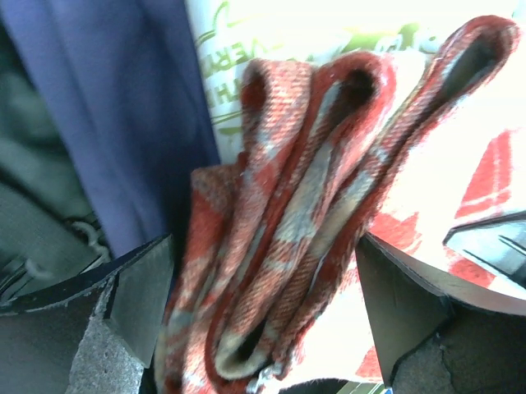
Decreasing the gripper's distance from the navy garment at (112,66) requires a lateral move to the left.
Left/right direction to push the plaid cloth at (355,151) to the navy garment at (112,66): left.
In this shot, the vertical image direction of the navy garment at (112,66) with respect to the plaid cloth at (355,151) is up.
